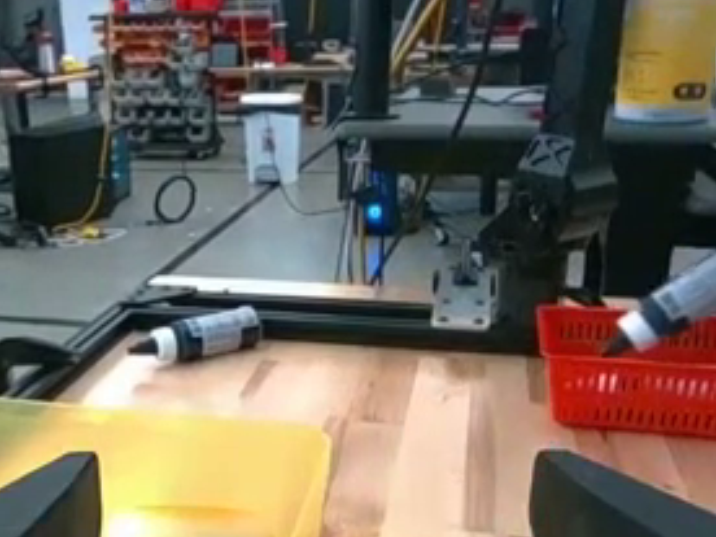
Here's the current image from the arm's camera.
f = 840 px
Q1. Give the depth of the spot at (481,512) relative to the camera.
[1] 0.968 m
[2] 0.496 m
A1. 2

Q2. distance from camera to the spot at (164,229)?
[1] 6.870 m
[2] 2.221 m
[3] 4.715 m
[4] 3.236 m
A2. 3

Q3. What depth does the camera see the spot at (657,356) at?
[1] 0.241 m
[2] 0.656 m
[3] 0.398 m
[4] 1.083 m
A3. 2

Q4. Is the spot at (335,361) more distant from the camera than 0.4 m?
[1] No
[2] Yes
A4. 2

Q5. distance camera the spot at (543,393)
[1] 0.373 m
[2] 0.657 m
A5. 2

